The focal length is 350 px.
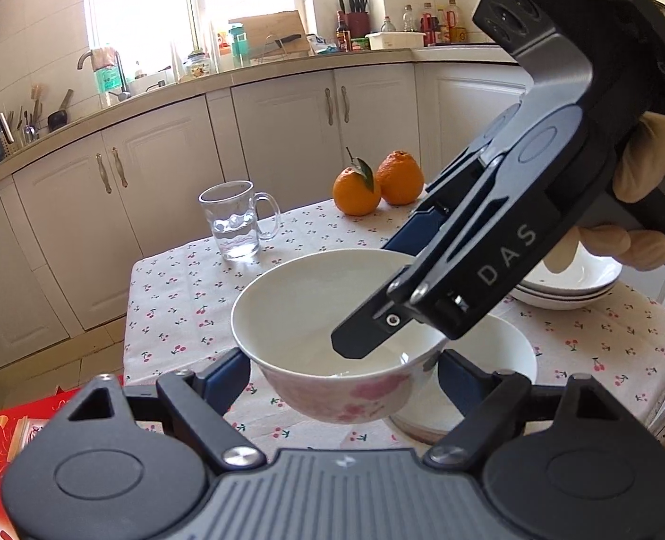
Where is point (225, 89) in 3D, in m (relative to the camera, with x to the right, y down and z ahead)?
(-0.359, -0.597, 1.020)

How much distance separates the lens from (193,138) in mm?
1052

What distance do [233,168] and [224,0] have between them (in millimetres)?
986

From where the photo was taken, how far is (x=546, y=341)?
0.943 feet

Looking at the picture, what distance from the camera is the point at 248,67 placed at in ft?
3.235

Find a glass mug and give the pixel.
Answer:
[236, 222]

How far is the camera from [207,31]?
1255mm

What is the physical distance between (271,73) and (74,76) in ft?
3.167

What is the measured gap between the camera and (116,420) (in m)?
0.064

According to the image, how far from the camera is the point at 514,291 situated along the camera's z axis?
324 millimetres

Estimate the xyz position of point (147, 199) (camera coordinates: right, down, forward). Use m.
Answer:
(-0.633, -0.240, 1.070)

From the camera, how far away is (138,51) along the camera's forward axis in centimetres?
120.6

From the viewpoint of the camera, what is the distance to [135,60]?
121.6cm

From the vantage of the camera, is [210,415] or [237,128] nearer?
[210,415]

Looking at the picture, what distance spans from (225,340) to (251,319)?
0.207 m

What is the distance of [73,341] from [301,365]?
1419 mm

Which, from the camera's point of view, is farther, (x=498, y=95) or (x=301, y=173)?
(x=301, y=173)

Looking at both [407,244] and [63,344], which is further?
[63,344]
